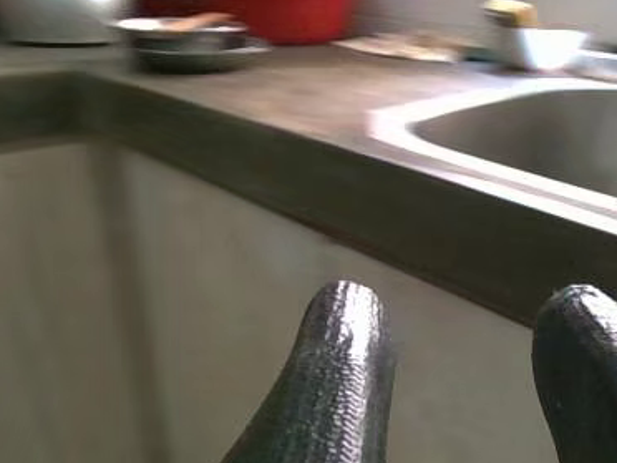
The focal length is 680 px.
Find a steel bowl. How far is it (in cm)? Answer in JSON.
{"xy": [145, 32], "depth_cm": 79.6}
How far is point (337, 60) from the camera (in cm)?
94.2
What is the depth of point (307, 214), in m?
0.567
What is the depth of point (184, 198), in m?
0.761
